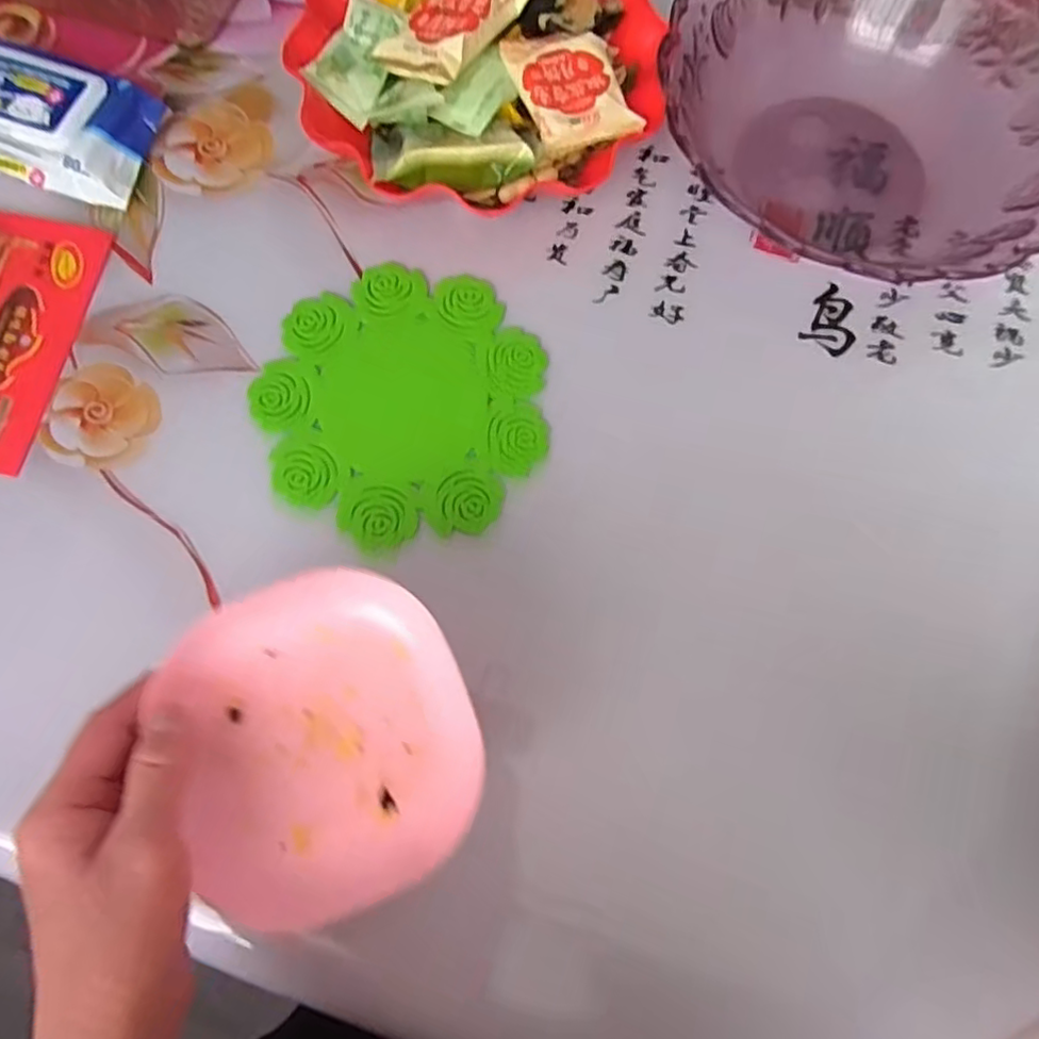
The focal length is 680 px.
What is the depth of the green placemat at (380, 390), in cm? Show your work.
Edge pixels: (248, 407), (540, 407)
Physical size ≈ 17.2 cm
Size in the image = 540 - 248 = 292 px
Distance = focal length · physical size / size in the image = 680 · 17.2 / 292 = 40.1 cm
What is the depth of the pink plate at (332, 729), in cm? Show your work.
Edge pixels: (261, 589), (368, 909)
Physical size ≈ 14.3 cm
Size in the image = √((368 - 261)² + (909 - 589)²) = 337 px
Distance = focal length · physical size / size in the image = 680 · 14.3 / 337 = 28.9 cm
